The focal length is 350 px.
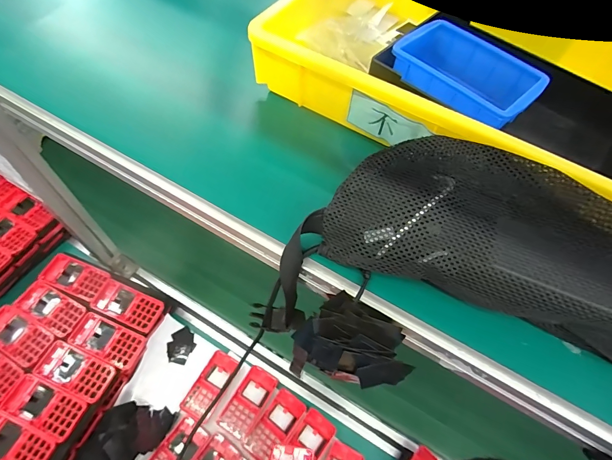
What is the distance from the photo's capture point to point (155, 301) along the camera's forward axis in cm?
70.0

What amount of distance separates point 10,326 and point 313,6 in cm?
75.2

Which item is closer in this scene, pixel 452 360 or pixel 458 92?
pixel 452 360

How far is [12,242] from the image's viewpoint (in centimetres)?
77.1

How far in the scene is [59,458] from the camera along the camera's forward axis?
56.1cm

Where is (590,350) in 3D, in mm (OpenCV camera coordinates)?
(227, 96, 281)

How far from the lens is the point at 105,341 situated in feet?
2.13

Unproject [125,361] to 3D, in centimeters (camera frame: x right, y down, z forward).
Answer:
(-32.7, 23.8, 63.8)

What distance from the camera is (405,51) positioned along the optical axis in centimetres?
39.5

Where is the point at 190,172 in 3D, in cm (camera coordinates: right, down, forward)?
(-32.8, -16.3, 100.0)

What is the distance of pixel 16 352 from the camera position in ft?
2.04

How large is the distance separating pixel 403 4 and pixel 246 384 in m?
0.73

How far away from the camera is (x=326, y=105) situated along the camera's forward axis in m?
0.39

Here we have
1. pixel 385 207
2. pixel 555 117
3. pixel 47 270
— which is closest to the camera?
pixel 385 207

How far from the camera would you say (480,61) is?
412 millimetres

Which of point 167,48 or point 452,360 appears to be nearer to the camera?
point 452,360

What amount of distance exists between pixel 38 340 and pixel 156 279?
0.25m

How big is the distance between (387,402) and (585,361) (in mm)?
553

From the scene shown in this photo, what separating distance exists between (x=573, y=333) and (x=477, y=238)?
103mm

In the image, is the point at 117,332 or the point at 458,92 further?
the point at 117,332

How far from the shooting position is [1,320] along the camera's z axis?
65.4 cm

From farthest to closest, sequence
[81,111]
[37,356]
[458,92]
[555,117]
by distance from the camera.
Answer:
[81,111] → [37,356] → [555,117] → [458,92]

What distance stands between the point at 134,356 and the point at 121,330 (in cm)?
5.5
